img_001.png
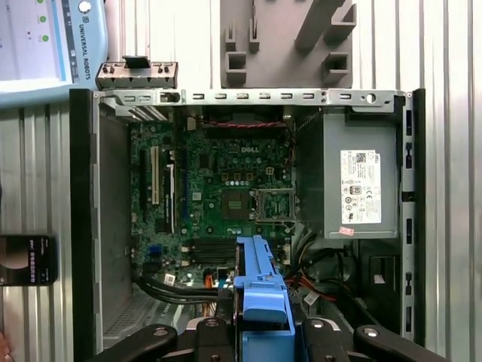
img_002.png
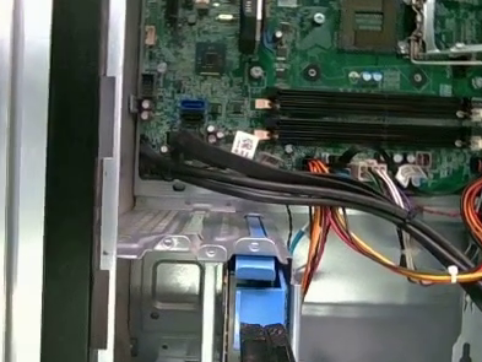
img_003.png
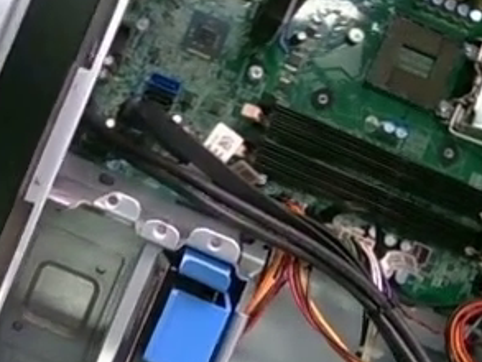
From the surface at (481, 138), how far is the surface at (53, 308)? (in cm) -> They're about 25.3 cm apart.
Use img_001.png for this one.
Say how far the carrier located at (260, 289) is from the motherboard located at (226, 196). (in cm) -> I'd say 32.2 cm.
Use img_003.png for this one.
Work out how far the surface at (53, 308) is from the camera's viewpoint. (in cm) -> It's 35.1 cm away.
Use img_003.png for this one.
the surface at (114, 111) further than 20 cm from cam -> yes
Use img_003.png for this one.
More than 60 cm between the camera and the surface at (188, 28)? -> no
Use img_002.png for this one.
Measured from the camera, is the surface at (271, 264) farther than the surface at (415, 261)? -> no
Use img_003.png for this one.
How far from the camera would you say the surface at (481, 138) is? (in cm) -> 38.1 cm from the camera.
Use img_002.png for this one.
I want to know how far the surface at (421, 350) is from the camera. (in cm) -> 36.9 cm from the camera.
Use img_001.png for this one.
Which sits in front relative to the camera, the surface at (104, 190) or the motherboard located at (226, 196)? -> I'd say the surface at (104, 190).
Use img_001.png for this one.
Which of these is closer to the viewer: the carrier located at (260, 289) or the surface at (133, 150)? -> the carrier located at (260, 289)
